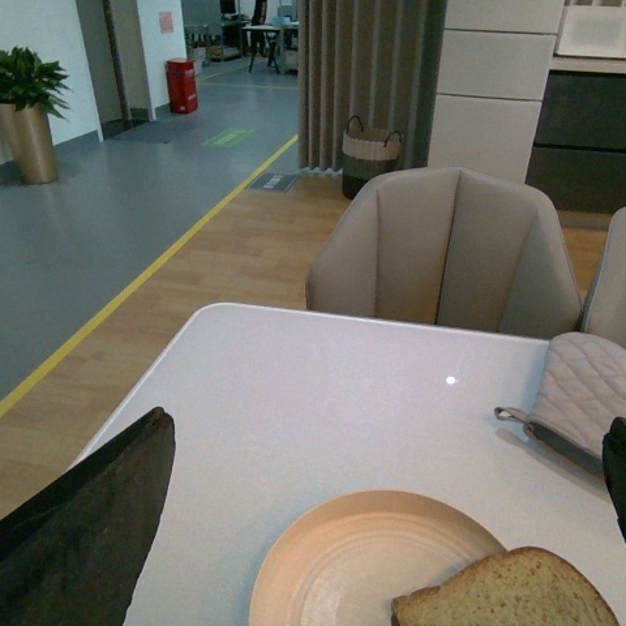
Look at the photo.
How far does the camera sit from the bread? Answer: 38.7 cm
What's the tool-frame vertical offset between the gripper's line and the bread? Answer: down: 29.7 cm
The gripper must shift which way to line up with the bread, left or right? Answer: right
